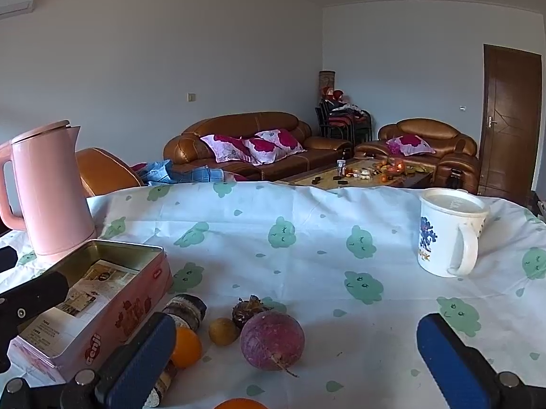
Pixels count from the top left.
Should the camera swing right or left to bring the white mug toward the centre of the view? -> right
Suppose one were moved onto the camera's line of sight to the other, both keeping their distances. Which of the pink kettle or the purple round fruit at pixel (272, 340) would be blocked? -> the pink kettle
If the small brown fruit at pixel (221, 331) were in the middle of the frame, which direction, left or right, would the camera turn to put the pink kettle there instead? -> left
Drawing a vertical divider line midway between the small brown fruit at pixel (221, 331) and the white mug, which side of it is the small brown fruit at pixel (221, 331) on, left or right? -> left
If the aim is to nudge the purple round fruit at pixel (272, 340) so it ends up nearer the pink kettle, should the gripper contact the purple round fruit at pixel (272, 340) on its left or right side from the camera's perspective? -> right
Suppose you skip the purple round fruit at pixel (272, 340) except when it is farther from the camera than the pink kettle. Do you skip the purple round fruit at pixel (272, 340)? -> yes
